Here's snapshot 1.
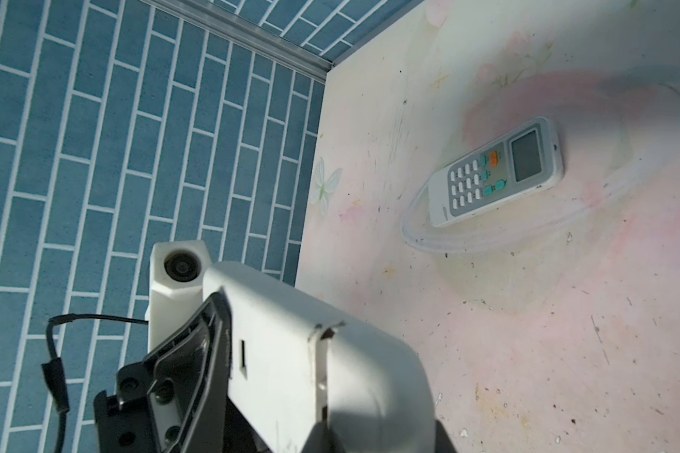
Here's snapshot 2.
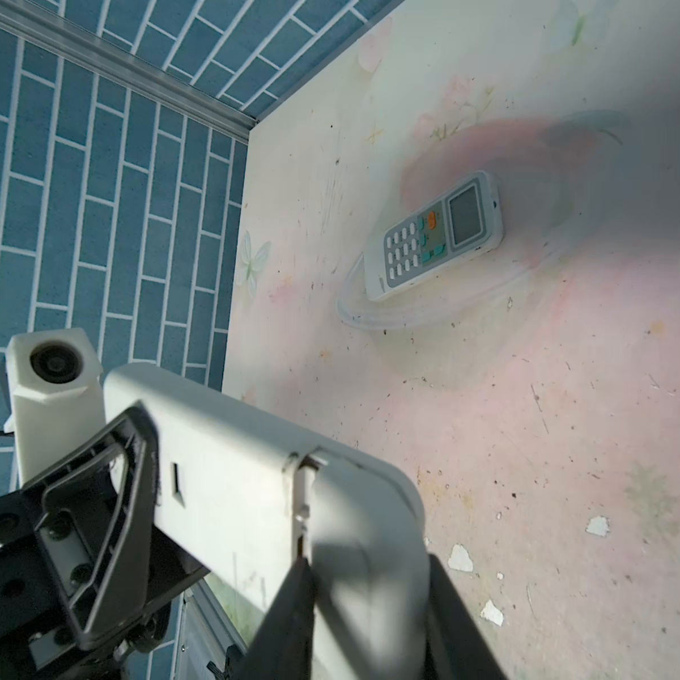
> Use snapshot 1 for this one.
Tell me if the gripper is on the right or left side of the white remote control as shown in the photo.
Left.
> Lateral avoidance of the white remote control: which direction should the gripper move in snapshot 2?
Left.
